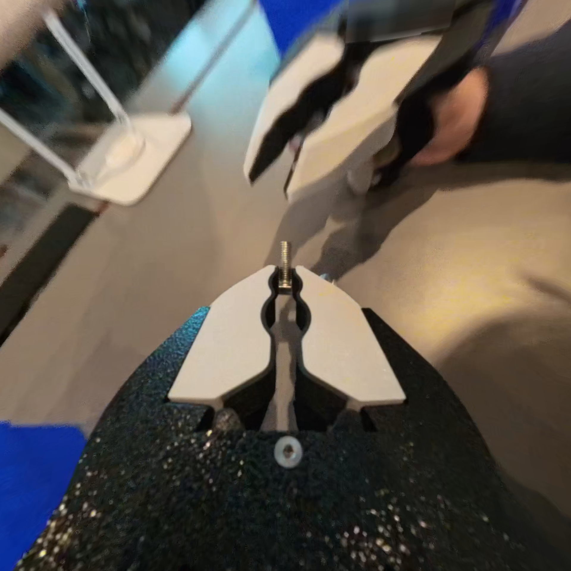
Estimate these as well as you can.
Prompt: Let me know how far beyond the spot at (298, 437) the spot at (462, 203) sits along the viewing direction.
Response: 5.5 in

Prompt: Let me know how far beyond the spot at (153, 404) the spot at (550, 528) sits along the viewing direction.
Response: 2.1 in

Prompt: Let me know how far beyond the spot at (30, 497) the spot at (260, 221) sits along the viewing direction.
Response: 4.5 in

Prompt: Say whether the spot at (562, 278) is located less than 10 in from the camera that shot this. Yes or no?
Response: Yes

